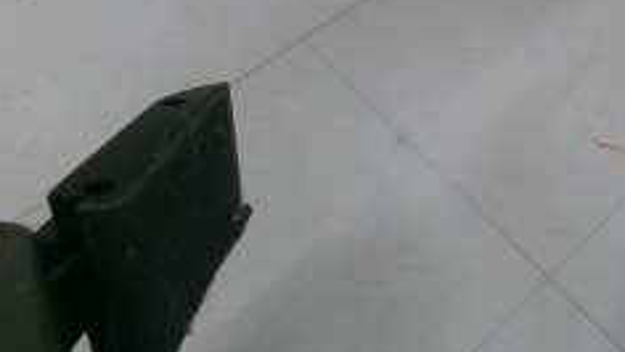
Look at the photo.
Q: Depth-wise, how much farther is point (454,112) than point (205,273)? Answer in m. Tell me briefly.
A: Depth-wise, point (454,112) exceeds point (205,273) by 0.054 m.
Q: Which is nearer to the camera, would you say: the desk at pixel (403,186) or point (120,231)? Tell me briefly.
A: The nearer to the camera, of the desk at pixel (403,186) and point (120,231), is point (120,231).
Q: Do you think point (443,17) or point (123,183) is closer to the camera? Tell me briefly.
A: For point (443,17) versus point (123,183), closer to the camera is point (123,183).
